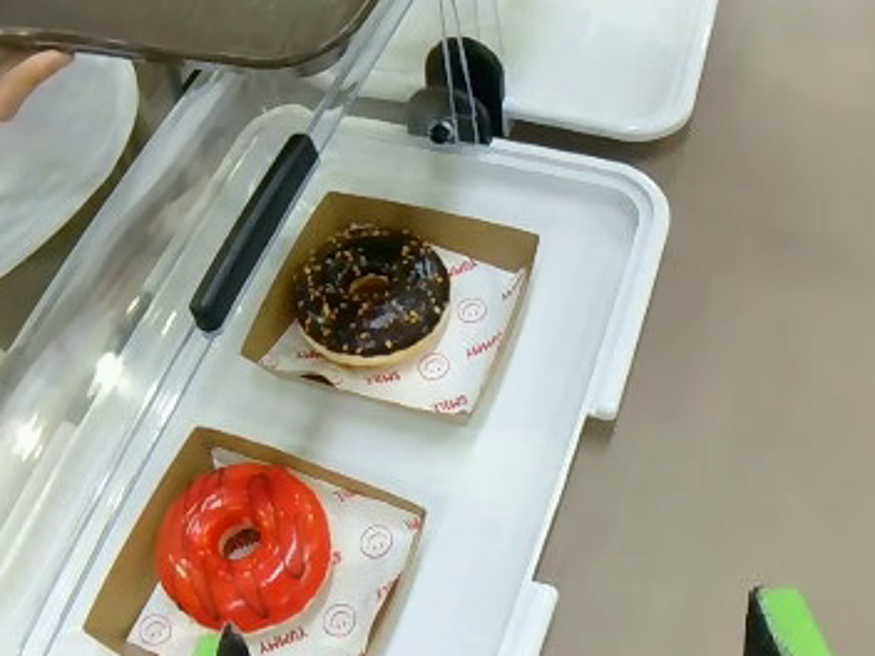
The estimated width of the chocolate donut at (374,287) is 91 millimeters.
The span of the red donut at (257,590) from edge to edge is 91 millimeters.
